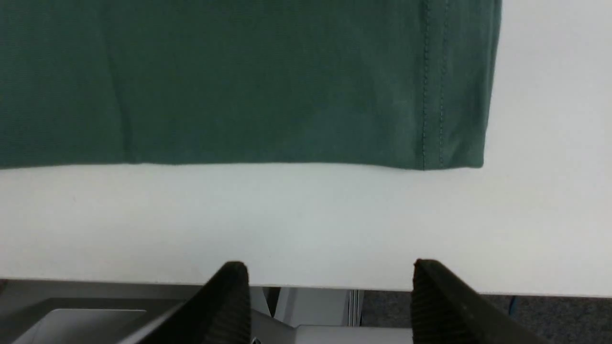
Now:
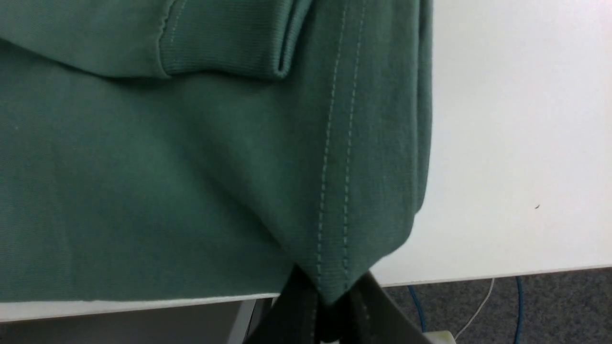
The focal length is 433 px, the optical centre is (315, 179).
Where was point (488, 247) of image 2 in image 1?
[576, 268]
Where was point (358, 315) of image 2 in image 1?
on the gripper
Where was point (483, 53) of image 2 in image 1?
out of view
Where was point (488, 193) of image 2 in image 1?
[591, 214]
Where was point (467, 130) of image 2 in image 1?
[586, 144]
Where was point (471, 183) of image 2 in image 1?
[575, 201]
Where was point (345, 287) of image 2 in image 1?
on the gripper
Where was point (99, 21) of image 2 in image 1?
out of view
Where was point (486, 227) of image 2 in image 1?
[580, 248]
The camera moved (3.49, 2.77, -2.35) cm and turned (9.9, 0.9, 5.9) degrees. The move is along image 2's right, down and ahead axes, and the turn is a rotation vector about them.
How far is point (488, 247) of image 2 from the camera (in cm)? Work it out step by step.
In image 1: (576, 268)
Lens distortion: small
Corrected for the turn = (576, 268) rotated by (-9.9, -0.9, -5.9) degrees = (591, 319)
Parallax in x = 591 - 488 = 103 px
Pixels from centre = 591 - 315 = 276 px
Depth = (focal length * move right - pixels from centre * move ahead) / parallax = (433 * 3.49 - 276 * (-2.35)) / 103 = (1511.17 - (-648.6)) / 103 = 2159.77 / 103 = 21.0 cm
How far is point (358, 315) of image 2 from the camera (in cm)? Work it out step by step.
In image 1: it moves with the camera, so can't triangulate
Depth by eye ≈ 8.6 cm
